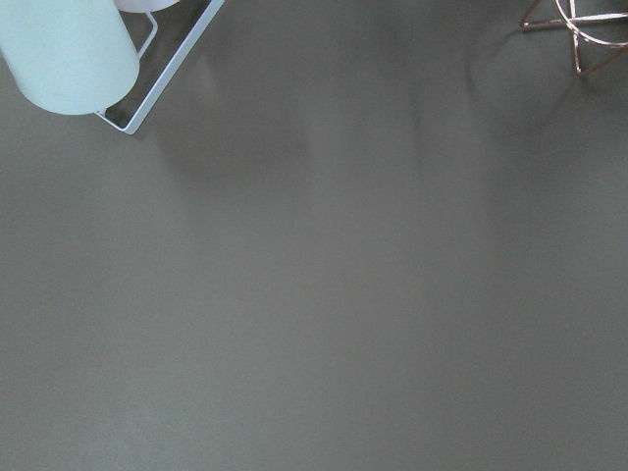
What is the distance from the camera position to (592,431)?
1.150ft

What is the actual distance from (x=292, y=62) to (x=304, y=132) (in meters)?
0.058

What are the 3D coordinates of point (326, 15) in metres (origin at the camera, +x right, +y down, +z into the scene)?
(0.009, -0.178, 0.364)

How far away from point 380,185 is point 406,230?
41 millimetres

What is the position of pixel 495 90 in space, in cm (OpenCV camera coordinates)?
(14.1, -11.5, 35.5)

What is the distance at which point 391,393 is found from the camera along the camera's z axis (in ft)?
1.185

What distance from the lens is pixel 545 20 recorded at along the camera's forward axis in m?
0.353

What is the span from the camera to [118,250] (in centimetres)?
37.6

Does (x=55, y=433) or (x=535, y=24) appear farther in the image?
(x=55, y=433)

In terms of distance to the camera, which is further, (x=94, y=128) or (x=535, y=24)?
(x=94, y=128)

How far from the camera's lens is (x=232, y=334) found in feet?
1.213

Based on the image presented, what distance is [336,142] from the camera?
36.4 centimetres

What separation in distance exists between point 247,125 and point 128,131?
0.325ft

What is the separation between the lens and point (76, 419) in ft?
1.243

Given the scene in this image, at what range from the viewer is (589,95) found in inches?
13.80

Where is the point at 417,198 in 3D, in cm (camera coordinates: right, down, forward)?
(8.1, -3.1, 36.0)

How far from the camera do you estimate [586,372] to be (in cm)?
35.1

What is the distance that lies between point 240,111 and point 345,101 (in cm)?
8.5

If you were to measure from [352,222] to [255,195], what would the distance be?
0.266 ft

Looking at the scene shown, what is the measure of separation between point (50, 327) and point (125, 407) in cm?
9.2

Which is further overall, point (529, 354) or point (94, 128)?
point (94, 128)
